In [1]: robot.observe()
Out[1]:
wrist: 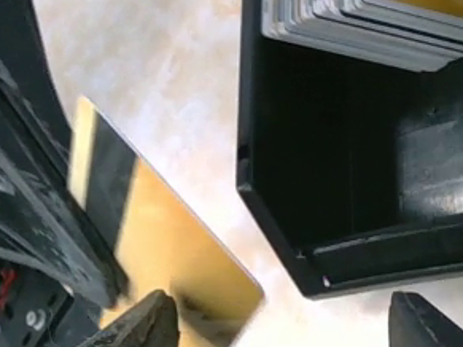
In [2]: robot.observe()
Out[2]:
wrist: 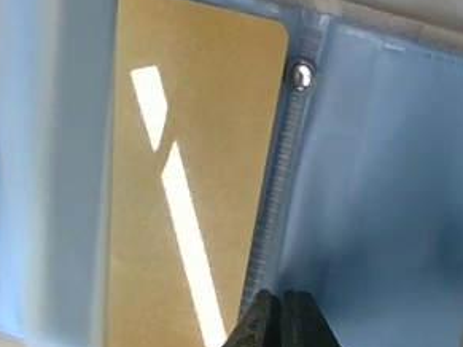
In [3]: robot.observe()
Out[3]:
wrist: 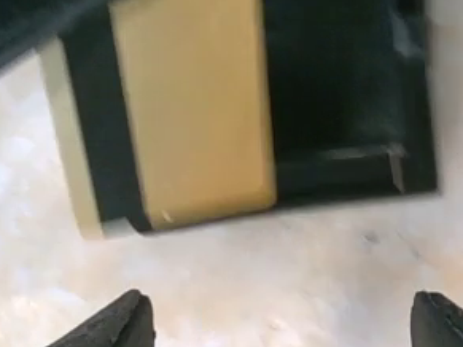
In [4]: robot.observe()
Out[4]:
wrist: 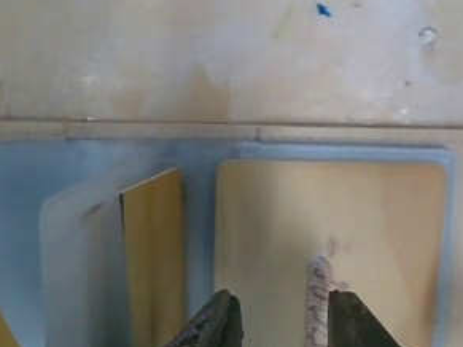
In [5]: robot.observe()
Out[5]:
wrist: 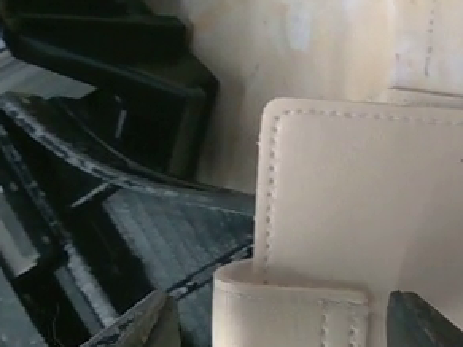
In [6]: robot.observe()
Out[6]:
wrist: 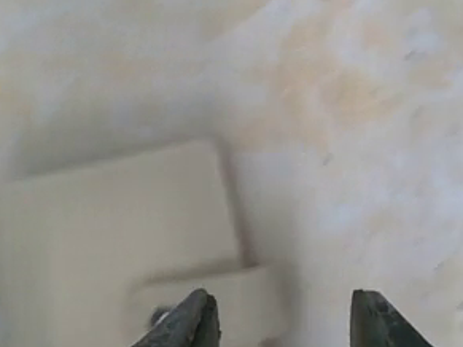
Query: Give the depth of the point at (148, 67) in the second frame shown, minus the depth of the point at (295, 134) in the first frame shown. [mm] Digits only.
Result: -178
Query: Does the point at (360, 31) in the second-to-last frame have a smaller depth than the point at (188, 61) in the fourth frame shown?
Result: No
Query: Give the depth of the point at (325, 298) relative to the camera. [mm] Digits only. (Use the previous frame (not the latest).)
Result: 154
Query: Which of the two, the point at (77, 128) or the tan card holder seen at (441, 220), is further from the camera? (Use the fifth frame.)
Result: point at (77, 128)
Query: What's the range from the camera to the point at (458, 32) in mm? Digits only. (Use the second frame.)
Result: 126
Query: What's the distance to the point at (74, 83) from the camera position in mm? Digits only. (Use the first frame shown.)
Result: 564
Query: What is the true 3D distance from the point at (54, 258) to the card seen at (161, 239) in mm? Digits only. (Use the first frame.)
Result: 38
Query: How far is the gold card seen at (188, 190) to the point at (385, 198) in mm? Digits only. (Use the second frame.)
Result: 42
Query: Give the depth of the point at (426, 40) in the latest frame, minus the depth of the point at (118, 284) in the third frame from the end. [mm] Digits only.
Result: 73
